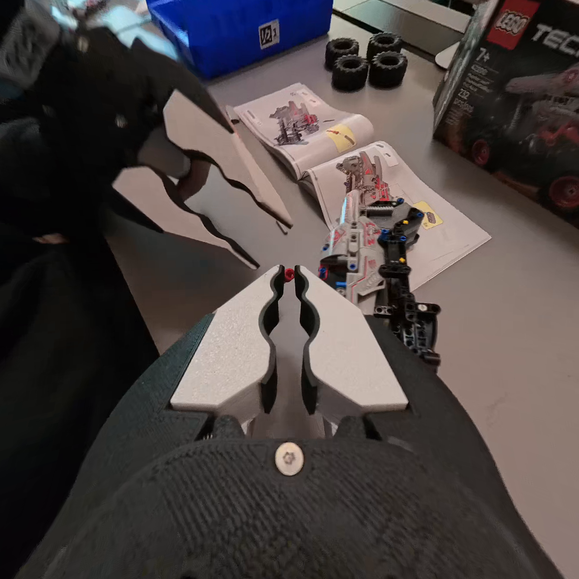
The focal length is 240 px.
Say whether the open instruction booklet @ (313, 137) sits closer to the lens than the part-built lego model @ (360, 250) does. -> No.
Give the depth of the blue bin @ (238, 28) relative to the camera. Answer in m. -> 0.391 m.
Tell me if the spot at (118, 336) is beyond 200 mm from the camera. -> Yes.
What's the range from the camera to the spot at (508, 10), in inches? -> 8.6 in.
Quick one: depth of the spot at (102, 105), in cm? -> 14.0 cm.
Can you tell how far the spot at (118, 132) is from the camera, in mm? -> 144 mm.
